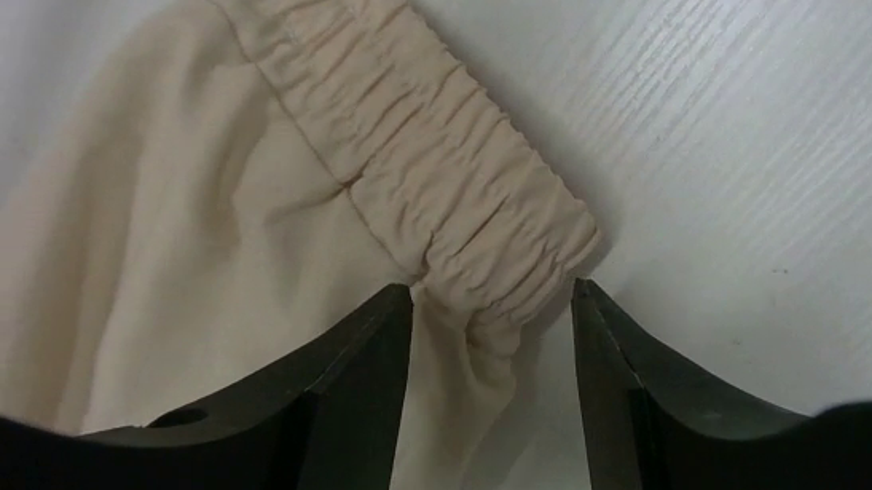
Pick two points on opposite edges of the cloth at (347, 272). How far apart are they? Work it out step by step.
Actual span ≈ 14.6 cm
Opposite edges: (66, 127), (509, 357)
Span in the image = sqrt((509 - 66)^2 + (357 - 127)^2) = 499 px
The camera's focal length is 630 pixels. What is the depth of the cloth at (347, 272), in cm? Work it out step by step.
Distance from the camera = focal length * actual span / span in the image = 630 * 14.6 / 499 = 18.4 cm
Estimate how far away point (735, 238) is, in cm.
16.1
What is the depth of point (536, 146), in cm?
18.0
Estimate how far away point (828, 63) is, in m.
0.149
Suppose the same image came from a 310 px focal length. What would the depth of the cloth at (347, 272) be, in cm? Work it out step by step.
Distance from the camera = focal length * actual span / span in the image = 310 * 14.6 / 499 = 9.1 cm
